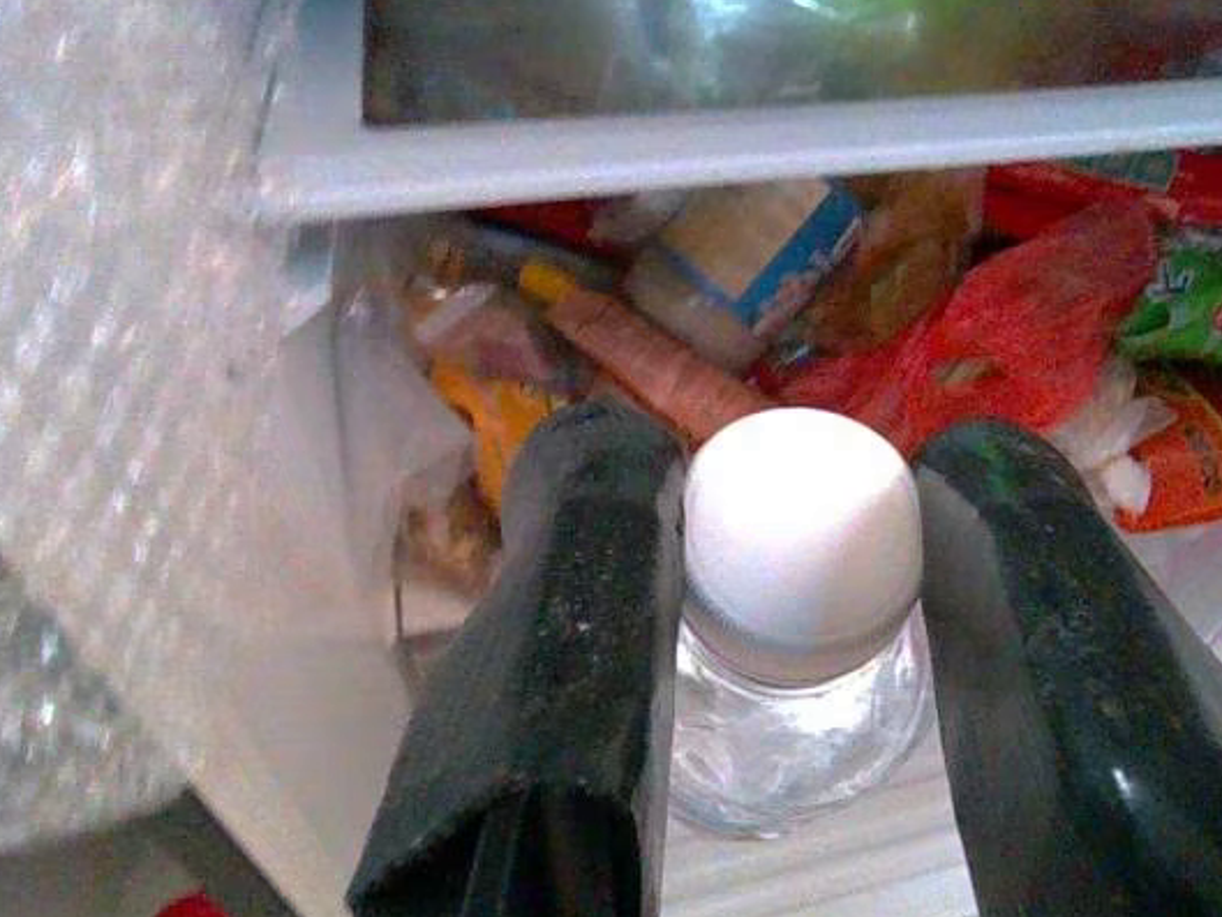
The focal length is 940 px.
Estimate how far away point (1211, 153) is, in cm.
44.9
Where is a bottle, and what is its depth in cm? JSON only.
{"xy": [802, 650], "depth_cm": 9.0}
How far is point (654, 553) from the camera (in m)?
0.075
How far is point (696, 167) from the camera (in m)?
0.290
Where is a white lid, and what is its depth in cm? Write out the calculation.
Position in the image: (802, 546)
Edge pixels: (802, 409), (802, 682)
Apparent size = 682 − 409 = 273 px
Physical size ≈ 2.8 cm
Distance = focal length × physical size / apparent size = 940 × 2.8 / 273 = 9.6 cm
